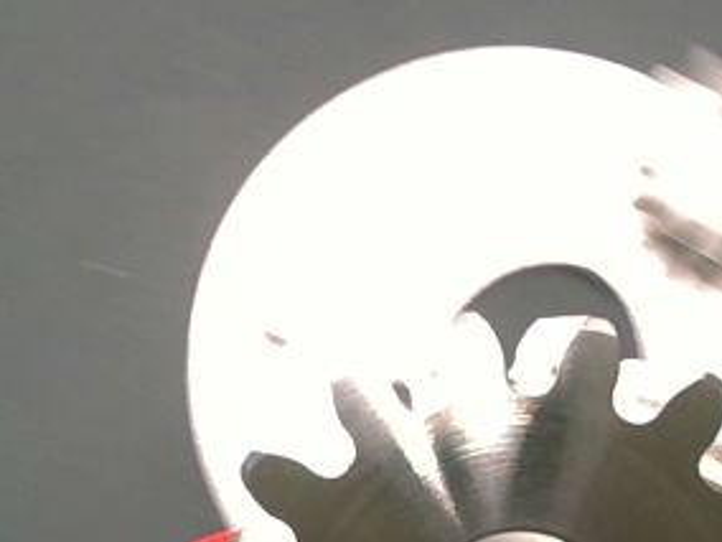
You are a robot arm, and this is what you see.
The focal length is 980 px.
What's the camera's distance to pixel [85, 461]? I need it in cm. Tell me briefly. Relative to the camera, pixel [85, 461] sits at a depth of 21.3 cm.
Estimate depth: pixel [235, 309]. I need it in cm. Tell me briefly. The distance from the camera to pixel [235, 309] is 20.5 cm.
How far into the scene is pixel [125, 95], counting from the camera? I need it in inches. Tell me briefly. Relative to the camera, pixel [125, 95] sits at a depth of 8.8 in.
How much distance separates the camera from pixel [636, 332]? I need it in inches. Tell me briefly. Pixel [636, 332] appears at a camera distance of 8.3 in.
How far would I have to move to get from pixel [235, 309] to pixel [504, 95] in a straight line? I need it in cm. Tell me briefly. The segment joining pixel [235, 309] and pixel [504, 95] has a length of 7.5 cm.
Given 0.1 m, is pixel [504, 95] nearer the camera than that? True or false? False
